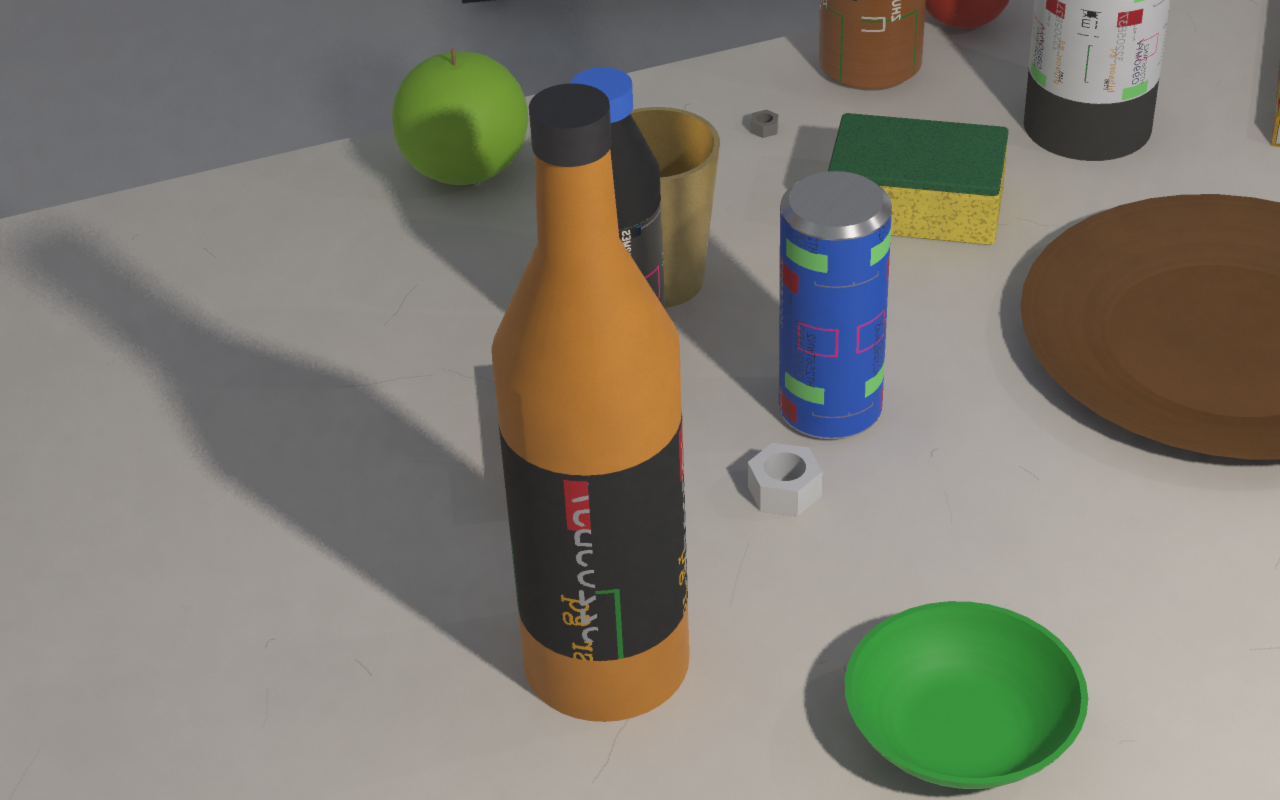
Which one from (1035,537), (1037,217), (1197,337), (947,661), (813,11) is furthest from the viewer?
(813,11)

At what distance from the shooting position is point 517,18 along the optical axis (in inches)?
125.96

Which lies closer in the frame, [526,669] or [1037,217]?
[526,669]

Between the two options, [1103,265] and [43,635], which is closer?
[43,635]

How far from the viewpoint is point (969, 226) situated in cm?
122.4

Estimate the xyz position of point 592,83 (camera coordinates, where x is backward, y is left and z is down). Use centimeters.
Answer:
(-106.2, 2.3, -15.3)

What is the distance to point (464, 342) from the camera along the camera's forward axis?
118.4 cm

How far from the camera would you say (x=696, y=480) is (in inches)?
43.12

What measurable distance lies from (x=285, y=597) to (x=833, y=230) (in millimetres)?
312

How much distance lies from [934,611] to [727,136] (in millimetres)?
429

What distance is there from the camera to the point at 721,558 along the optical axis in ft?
3.46

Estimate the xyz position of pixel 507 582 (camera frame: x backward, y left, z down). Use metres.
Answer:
(-1.046, 0.063, 0.087)

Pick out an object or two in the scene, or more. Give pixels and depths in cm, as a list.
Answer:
- nut (764,123): 131.7 cm
- sponge (929,173): 121.7 cm

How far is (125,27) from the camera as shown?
10.564 feet

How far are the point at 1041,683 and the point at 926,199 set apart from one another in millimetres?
343

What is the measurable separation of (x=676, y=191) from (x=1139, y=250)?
266 millimetres

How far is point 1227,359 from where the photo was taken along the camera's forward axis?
45.05 inches

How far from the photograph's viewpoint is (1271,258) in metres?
1.20
